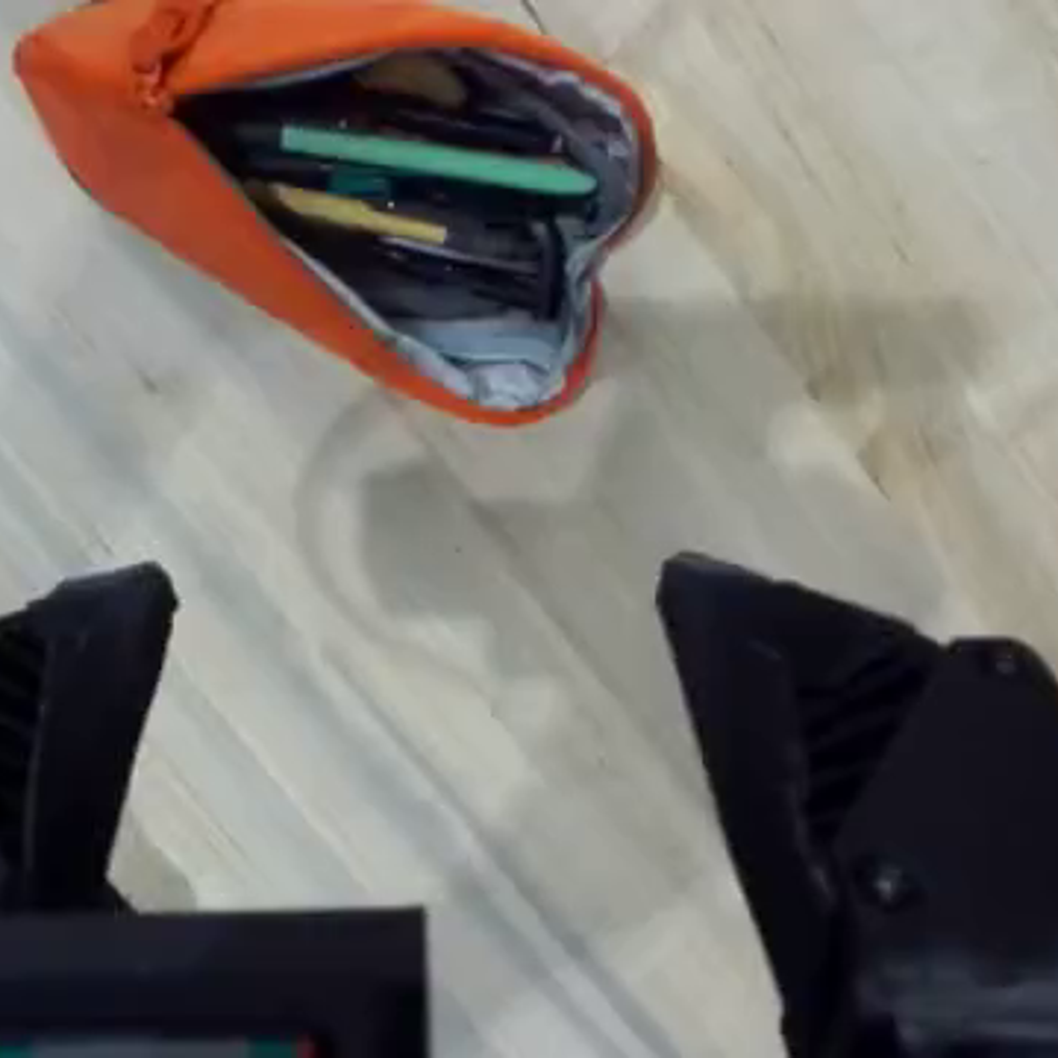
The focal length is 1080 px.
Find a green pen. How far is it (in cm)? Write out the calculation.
Location: (433, 160)
Edges: (279, 137), (596, 184)
Size in the image = √((596 - 279)² + (184 - 137)²) = 320 px
True size ≈ 11.4 cm
Distance from the camera = focal length · true size / size in the image = 1080 · 11.4 / 320 = 38.5 cm
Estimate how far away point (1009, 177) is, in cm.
39.9
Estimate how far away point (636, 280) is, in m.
0.421
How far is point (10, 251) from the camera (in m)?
0.445
